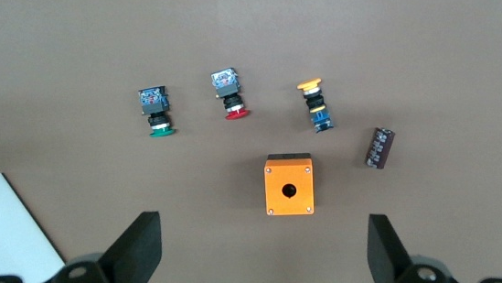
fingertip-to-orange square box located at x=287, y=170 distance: 37 centimetres
